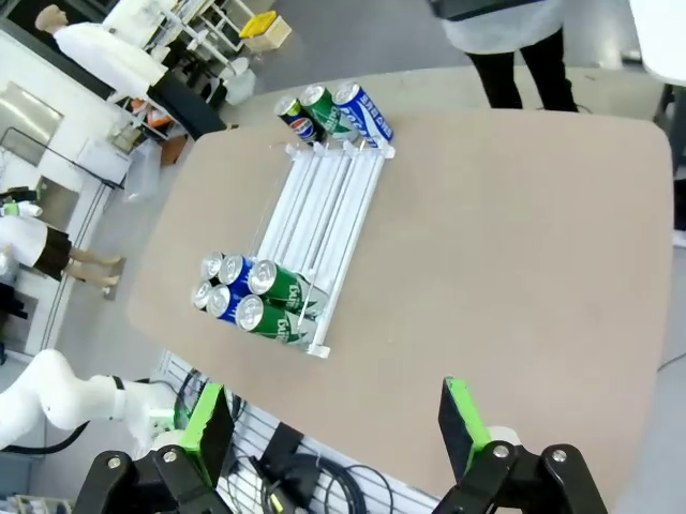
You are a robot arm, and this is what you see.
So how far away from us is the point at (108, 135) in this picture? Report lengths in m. 3.58 m.
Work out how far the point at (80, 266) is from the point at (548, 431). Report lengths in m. Looks like 3.72 m.
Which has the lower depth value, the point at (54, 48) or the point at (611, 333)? The point at (611, 333) sits closer.
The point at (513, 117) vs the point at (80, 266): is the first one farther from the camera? no
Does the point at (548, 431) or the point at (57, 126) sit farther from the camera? Looks like the point at (57, 126).
